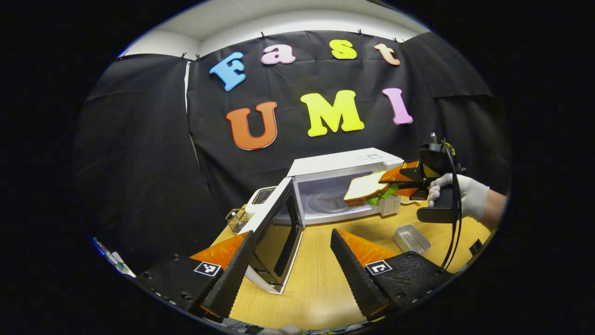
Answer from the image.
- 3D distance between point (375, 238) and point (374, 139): 64 centimeters
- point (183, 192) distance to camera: 67 centimeters
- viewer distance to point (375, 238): 37 centimeters
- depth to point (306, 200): 64 centimeters
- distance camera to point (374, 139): 78 centimeters
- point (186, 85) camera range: 66 centimeters
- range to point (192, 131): 76 centimeters
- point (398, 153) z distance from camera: 78 centimeters
